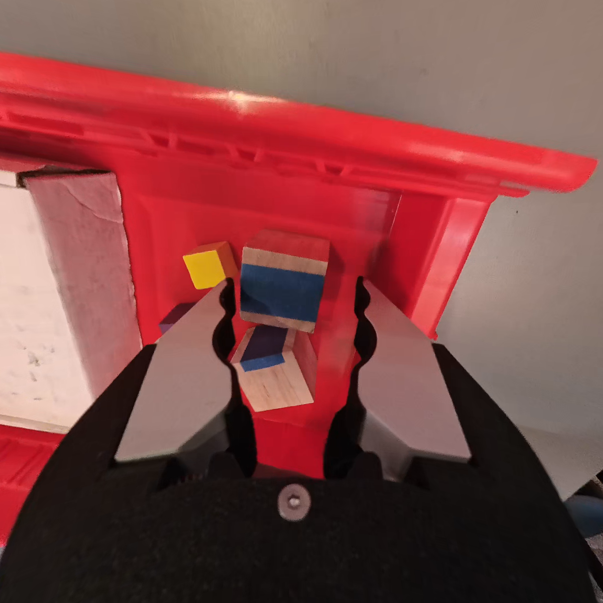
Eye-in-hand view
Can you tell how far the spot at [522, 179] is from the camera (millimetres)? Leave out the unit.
52

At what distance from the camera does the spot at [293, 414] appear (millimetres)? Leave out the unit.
221

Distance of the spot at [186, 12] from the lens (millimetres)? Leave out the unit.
123

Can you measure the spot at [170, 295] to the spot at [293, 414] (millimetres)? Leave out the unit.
131

